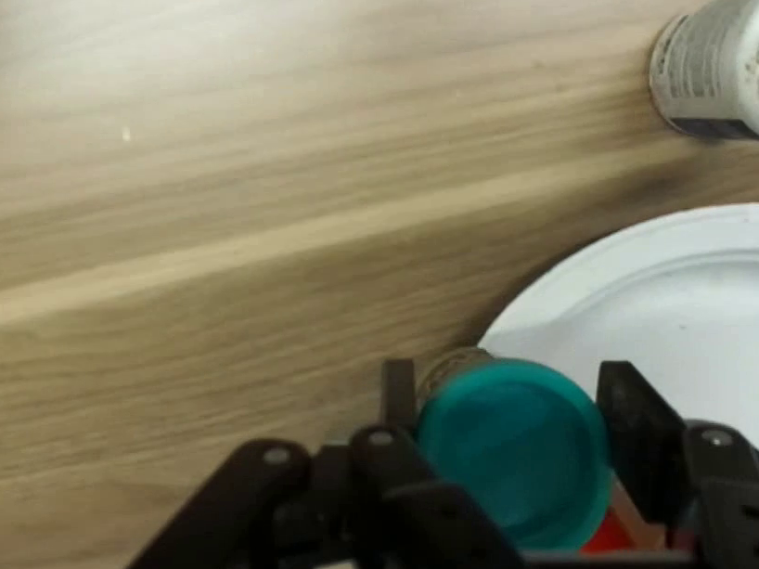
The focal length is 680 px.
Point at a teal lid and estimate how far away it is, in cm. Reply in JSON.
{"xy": [512, 440], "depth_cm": 16.4}
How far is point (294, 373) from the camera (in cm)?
27.2
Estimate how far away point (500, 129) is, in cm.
24.7
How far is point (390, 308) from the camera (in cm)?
26.5
